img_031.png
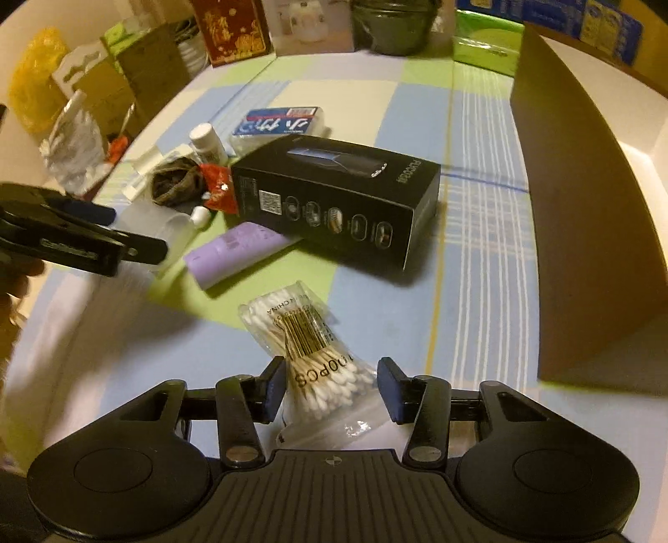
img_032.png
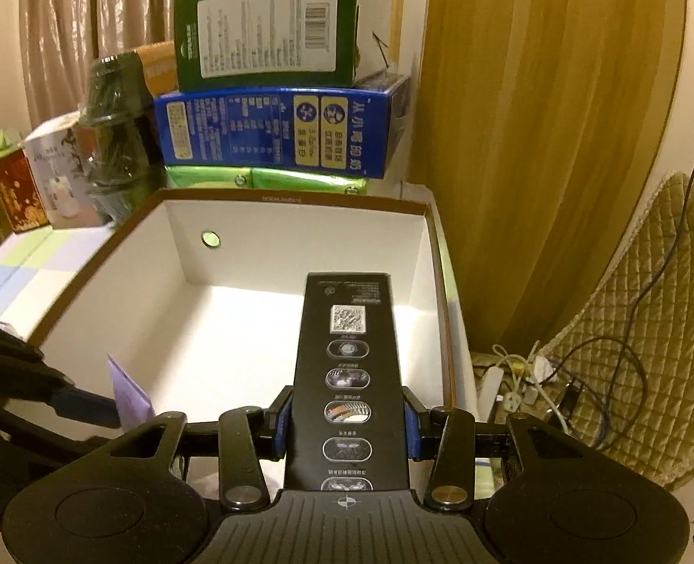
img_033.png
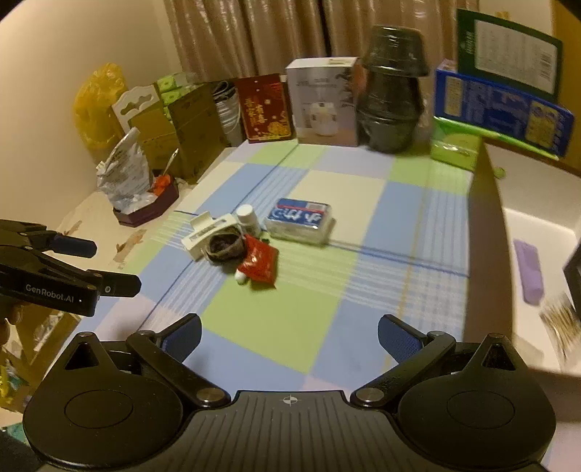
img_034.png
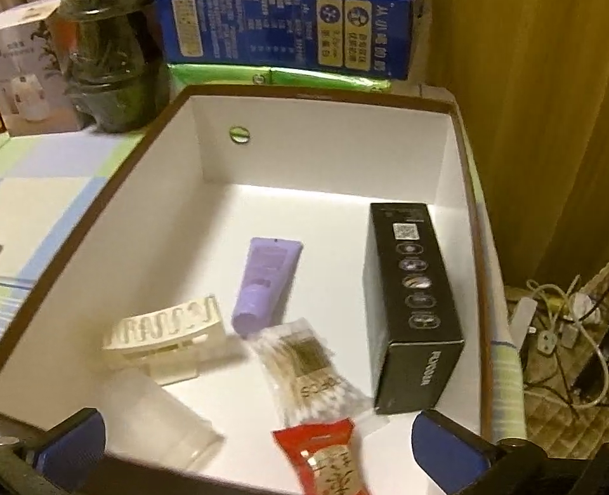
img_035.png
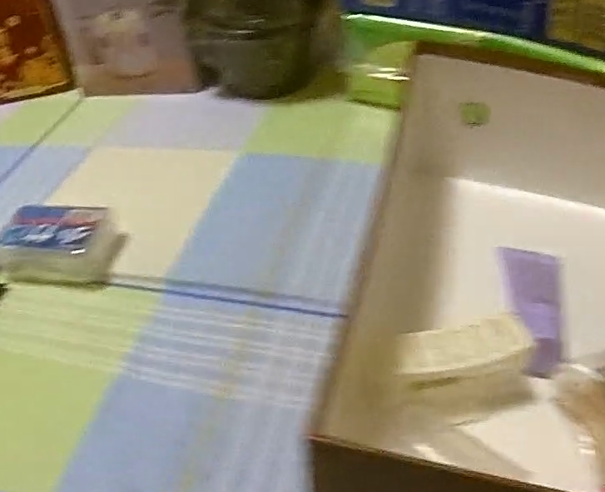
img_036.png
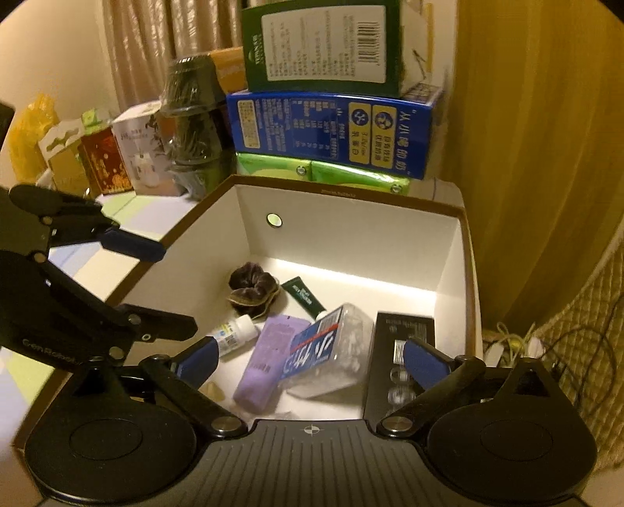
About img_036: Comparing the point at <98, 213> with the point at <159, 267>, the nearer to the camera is the point at <98, 213>.
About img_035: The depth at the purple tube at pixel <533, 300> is 37 centimetres.
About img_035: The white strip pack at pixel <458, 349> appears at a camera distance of 31 centimetres.
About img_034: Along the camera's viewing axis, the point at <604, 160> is 72 centimetres out.
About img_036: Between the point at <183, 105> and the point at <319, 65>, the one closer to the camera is the point at <319, 65>.
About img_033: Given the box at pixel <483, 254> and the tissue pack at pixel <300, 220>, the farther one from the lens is the tissue pack.
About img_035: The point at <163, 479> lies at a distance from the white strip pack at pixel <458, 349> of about 17 centimetres.
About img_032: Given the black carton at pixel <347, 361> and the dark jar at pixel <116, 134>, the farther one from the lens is the dark jar.
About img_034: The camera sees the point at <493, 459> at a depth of 9 centimetres.
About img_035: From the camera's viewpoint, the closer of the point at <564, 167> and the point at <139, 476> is the point at <139, 476>.
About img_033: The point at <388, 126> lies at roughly 45 centimetres from the camera.
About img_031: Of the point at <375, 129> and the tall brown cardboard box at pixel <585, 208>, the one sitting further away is the point at <375, 129>.
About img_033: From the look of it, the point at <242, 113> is 56 centimetres from the camera.
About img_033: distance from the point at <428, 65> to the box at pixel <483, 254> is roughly 36 centimetres
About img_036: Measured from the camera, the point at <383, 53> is 24 centimetres away.
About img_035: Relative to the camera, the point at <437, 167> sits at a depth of 50 centimetres.
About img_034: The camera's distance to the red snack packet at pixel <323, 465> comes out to 25 centimetres.
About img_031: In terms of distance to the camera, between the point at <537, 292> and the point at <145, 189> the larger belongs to the point at <145, 189>.
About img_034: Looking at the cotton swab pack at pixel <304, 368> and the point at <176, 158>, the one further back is the point at <176, 158>.
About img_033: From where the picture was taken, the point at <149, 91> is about 120 centimetres away.
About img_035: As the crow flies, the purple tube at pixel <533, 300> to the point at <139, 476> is 25 centimetres.
